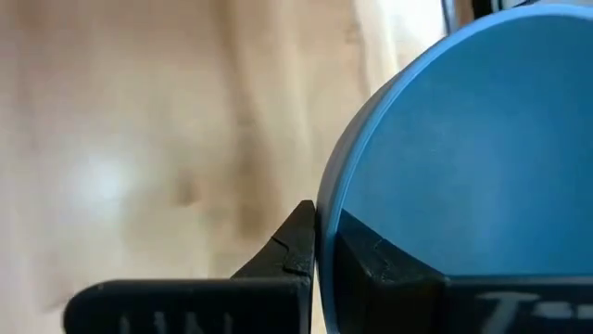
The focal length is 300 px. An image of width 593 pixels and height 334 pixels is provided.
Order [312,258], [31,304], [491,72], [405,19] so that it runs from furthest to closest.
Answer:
[405,19], [31,304], [491,72], [312,258]

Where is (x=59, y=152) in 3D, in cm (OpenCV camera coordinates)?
(-13.5, -0.9, 17.4)

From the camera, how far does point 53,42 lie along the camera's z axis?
176 mm

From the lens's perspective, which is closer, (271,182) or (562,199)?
(562,199)

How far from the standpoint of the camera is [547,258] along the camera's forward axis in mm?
146

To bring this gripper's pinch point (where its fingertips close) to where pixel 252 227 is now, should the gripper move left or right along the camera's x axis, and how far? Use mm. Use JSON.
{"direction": "left", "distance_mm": 39}

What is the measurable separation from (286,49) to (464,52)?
14.0 cm

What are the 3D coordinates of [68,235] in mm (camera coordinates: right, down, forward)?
(-130, 39, 173)

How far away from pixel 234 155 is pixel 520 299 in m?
0.186

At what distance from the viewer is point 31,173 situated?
0.554 feet

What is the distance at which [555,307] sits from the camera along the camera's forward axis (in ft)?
0.119

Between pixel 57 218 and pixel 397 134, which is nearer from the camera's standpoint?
pixel 397 134

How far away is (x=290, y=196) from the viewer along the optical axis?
0.721ft

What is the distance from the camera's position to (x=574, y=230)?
144mm

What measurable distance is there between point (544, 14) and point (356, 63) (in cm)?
15.0

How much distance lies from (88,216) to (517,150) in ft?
0.753

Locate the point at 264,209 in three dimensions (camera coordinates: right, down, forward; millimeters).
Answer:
(-20, 29, 213)

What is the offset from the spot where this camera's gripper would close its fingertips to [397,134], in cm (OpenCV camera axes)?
(3.1, -3.2, 1.1)

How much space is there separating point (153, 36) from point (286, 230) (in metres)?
0.176

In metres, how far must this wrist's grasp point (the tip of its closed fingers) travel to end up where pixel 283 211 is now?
0.110

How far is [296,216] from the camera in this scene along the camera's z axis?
91 millimetres

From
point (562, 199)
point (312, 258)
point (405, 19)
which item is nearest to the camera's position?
point (312, 258)

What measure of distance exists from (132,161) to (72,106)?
4.6 cm

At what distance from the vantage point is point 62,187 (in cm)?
17.3

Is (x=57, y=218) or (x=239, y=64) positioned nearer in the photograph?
(x=57, y=218)

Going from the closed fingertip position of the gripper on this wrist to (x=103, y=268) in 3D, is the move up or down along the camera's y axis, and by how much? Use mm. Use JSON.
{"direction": "down", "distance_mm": 41}

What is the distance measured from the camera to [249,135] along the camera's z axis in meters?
0.212
